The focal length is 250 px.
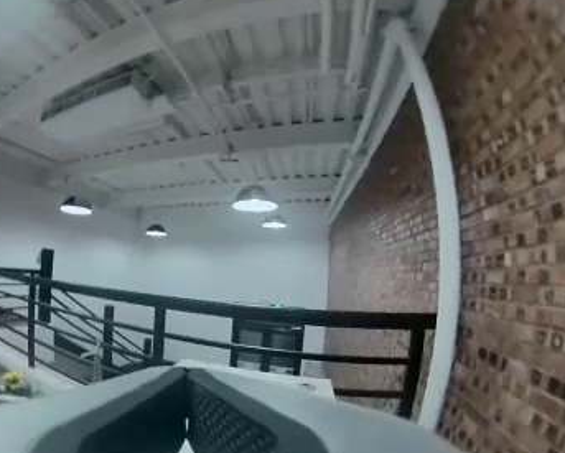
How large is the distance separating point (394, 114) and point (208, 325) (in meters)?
5.87

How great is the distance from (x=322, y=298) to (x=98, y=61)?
598.3 centimetres

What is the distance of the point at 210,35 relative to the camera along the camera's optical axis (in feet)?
5.76

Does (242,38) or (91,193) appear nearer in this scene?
(242,38)

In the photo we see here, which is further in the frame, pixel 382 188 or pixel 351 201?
pixel 351 201

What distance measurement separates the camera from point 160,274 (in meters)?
6.02

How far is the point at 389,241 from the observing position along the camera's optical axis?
7.657 ft

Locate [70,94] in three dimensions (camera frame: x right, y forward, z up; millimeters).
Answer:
(-2077, 1817, 1483)

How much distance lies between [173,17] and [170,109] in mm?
942

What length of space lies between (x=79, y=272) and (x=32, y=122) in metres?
3.42

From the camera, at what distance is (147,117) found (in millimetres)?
2178

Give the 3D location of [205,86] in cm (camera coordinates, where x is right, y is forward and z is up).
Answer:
(-64.9, 215.1, 135.0)

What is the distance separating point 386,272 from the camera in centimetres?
237.0

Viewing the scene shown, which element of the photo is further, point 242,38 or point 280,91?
point 280,91

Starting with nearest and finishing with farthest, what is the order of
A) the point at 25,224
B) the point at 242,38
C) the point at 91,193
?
the point at 242,38 → the point at 25,224 → the point at 91,193

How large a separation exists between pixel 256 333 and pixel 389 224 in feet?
17.78

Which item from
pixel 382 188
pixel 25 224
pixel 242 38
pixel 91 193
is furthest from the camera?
pixel 91 193

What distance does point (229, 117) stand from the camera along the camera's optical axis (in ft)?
9.82

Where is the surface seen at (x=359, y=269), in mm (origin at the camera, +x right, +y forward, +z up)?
(1009, 3354, -535)

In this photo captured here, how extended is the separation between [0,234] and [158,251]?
3.95 metres

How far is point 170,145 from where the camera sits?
330.8 centimetres

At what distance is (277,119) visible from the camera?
314.6 cm

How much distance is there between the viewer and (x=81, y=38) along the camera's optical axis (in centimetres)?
138.0
